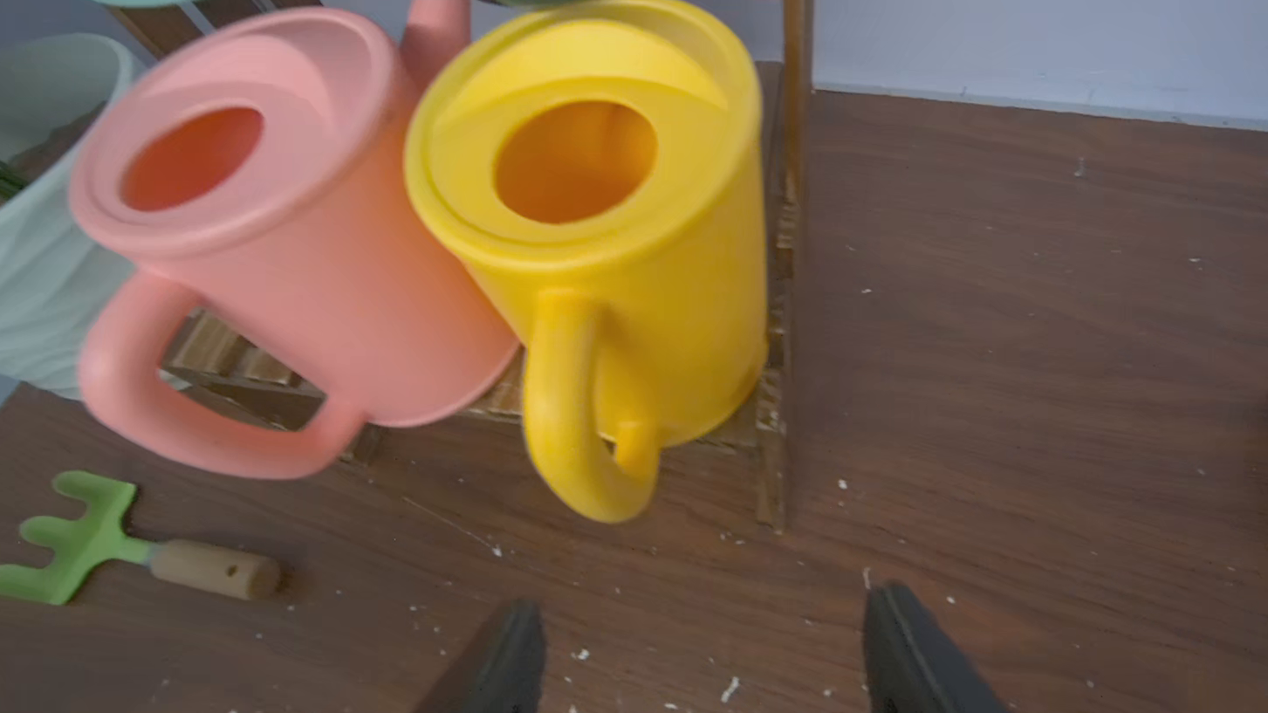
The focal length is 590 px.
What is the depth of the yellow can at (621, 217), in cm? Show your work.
Actual size ~ 13.6 cm
Edges: (527, 14), (718, 423)
Size in pixels = sqrt((718 - 527)**2 + (423 - 14)**2) = 451 px
Distance = focal length * actual size / size in pixels = 590 * 13.6 / 451 = 17.8 cm
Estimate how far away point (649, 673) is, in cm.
31.9
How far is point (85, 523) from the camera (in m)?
0.405
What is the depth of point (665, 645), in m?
0.324
